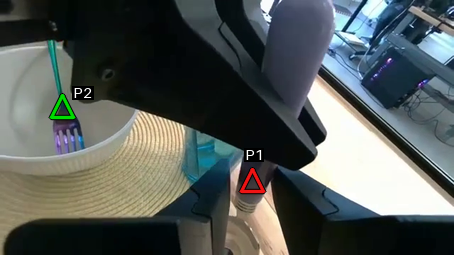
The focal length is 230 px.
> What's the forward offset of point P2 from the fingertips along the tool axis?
roughly 14 centimeters
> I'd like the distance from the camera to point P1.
roughly 10 centimeters
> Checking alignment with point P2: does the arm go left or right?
left
